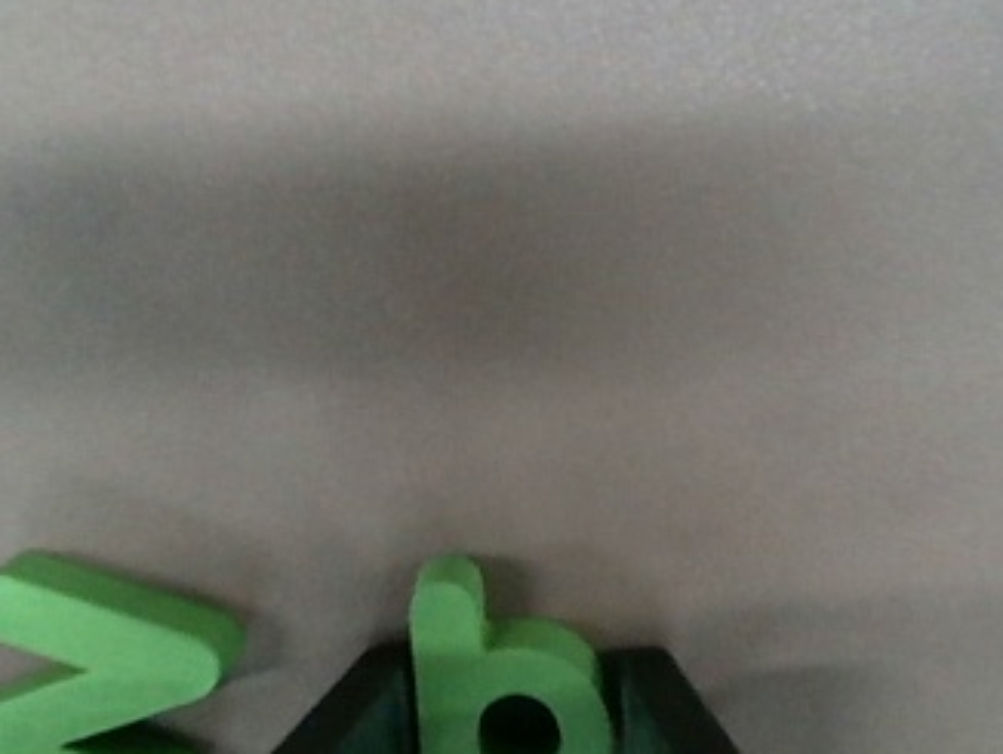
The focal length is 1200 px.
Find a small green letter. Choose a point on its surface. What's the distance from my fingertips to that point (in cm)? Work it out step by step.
Where the fingertips would meet: pixel (518, 700), depth ~ 16.4 cm
Small green letter: pixel (512, 706), depth ~ 14.8 cm
Ahead = object depth - fingertip depth = 14.8 - 16.4 = -1.6 cm
Right of the fingertips ~ 0.0 cm
Down from the fingertips ~ -0.5 cm
Total distance = sqrt(ahead**2 + right**2 + down**2) = sqrt((-1.6)**2 + 0.0**2 + (-0.5)**2) = 1.7 cm
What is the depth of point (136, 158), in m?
0.140
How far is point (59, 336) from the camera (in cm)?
14.5
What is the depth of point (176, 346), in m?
0.145
